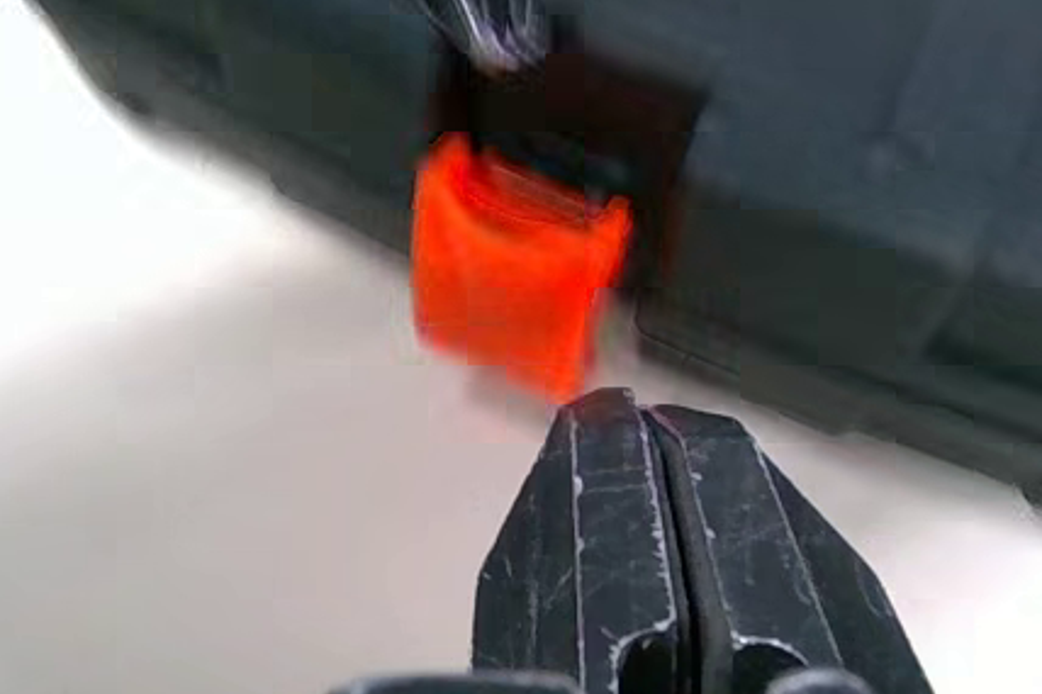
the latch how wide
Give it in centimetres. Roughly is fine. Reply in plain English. The span of the latch from edge to edge is 3 centimeters.
